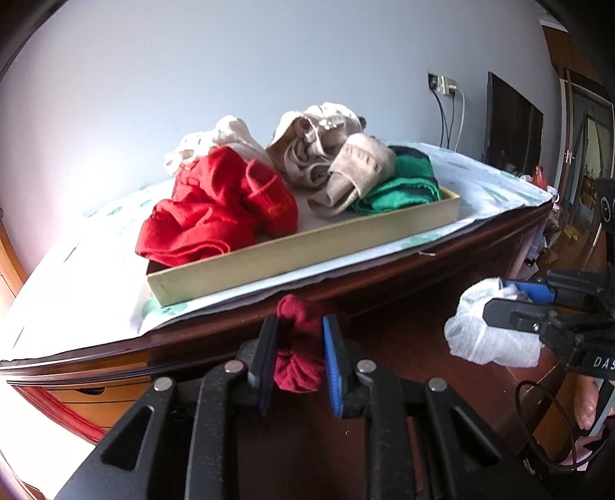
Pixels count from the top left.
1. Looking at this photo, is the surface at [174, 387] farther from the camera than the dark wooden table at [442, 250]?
no
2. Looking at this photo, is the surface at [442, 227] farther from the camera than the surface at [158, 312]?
yes
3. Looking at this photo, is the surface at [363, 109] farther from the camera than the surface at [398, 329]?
yes
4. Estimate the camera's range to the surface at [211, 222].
approx. 165 millimetres
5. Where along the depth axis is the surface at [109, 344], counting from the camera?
approx. 129 millimetres
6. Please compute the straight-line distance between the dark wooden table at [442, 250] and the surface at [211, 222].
approx. 200 millimetres
